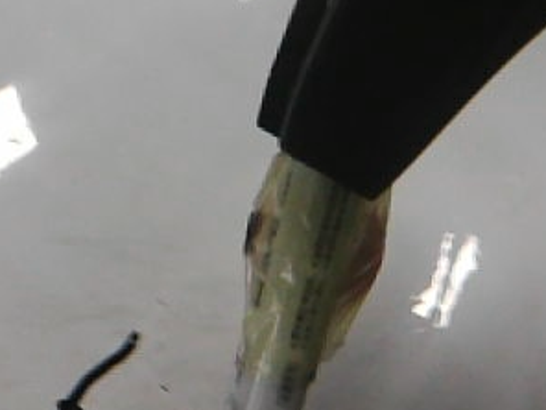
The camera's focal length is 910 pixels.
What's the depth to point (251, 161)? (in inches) About 12.2 in.
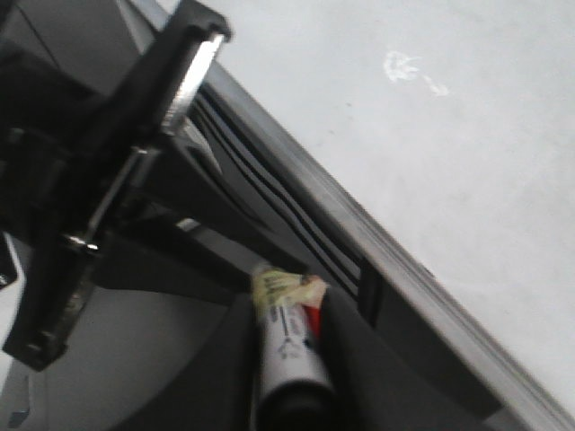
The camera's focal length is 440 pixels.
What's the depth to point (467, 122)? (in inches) About 8.5 in.
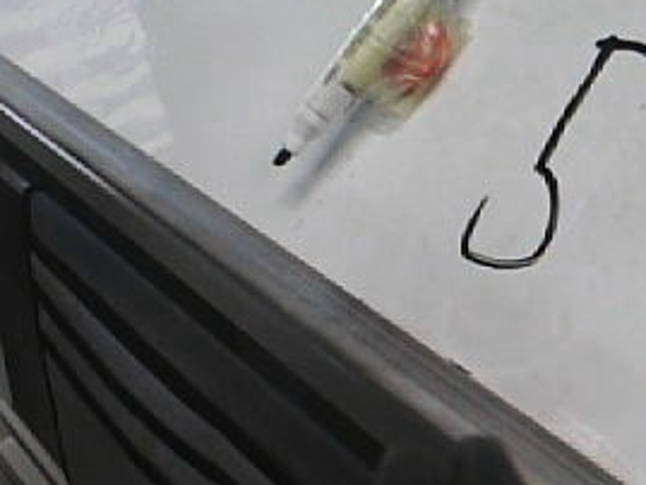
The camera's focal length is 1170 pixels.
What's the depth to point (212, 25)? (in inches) About 20.8 in.
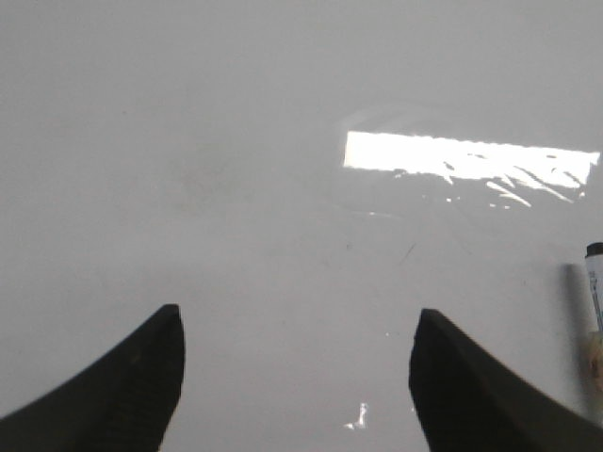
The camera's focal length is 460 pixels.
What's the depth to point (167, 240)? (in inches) About 10.9 in.
